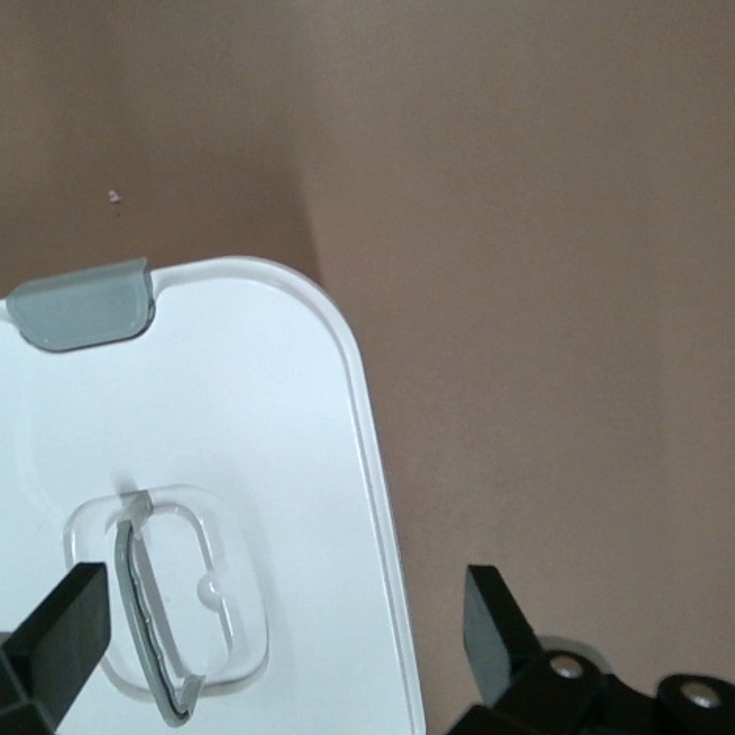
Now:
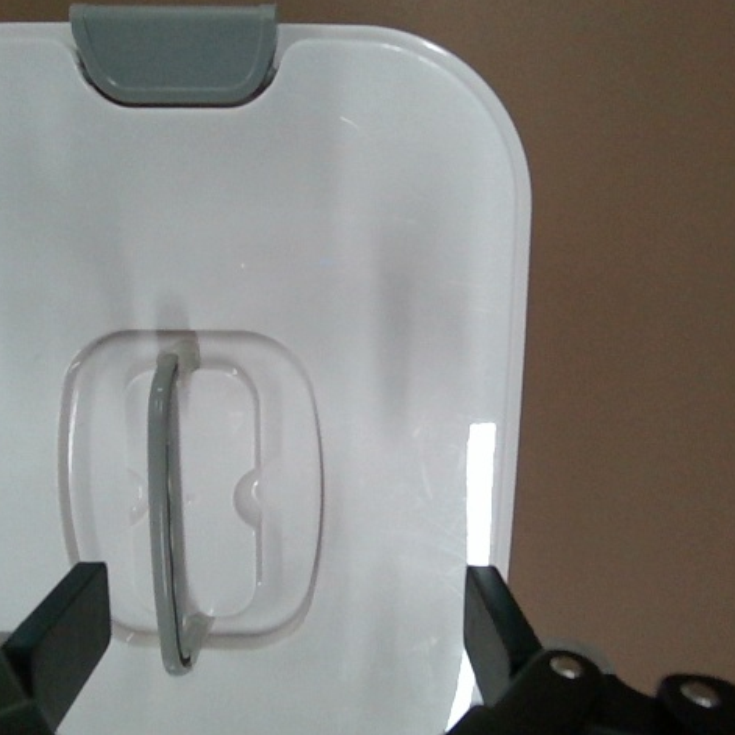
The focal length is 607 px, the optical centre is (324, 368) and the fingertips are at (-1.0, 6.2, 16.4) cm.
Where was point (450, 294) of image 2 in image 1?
[313, 438]
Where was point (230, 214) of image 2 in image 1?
[147, 410]
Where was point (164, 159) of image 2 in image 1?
[94, 382]
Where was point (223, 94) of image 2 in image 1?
[123, 332]
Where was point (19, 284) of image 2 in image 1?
[16, 481]
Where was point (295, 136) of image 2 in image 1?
[179, 349]
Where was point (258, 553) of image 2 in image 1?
[224, 627]
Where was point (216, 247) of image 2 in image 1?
[143, 433]
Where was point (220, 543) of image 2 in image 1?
[196, 626]
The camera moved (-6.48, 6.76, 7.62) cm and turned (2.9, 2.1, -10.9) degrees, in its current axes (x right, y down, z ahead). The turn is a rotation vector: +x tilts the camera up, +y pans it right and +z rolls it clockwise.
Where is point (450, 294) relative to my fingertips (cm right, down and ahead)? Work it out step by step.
In image 1: (313, 438)
Lens distortion: small
With the camera's turn undone = (313, 438) rotated by (-2.9, -2.1, 10.9) degrees = (275, 464)
Disparity in x = 275 - 450 = -175 px
Pixels from centre = 275 - 324 = -49 px
Depth = (focal length * move right - pixels from centre * move ahead) / disparity = (607 * (-6.48) - (-49) * 7.62) / (-175) = (-3933.36 - (-373.38)) / (-175) = -3559.98 / (-175) = 20.3 cm
Right of the camera = (x - centre x) * depth / focal length = (450 - 324) * 20.3 / 607 = 4.2 cm
Down from the camera = (y - centre y) * depth / focal length = (294 - 368) * 20.3 / 607 = -2.5 cm
Offset = (right, down, depth) - fingertips = (4.2, -2.5, 20.3) - (-1.0, 6.2, 16.4) = (5.2, -8.7, 3.9) cm
If I closed now, would that point be between the fingertips? no
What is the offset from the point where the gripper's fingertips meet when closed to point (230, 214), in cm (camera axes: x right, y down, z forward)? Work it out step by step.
In image 1: (147, 410)
Lens distortion: small
With the camera's turn undone = (147, 410) rotated by (-2.9, -2.1, 10.9) degrees = (114, 405)
Disparity in y = 405 - 214 = 191 px
Pixels from centre = 405 - 368 = 37 px
Depth = (focal length * move down - pixels from centre * move ahead) / disparity = (607 * 6.76 - 37 * 7.62) / 191 = (4103.32 - 281.94) / 191 = 3821.38 / 191 = 20.0 cm
Right of the camera = (x - centre x) * depth / focal length = (230 - 324) * 20.0 / 607 = -3.1 cm
Down from the camera = (y - centre y) * depth / focal length = (214 - 368) * 20.0 / 607 = -5.1 cm
Offset = (right, down, depth) - fingertips = (-3.1, -5.1, 20.0) - (-1.0, 6.2, 16.4) = (-2.1, -11.3, 3.6) cm
If I closed now, would that point be between the fingertips? no
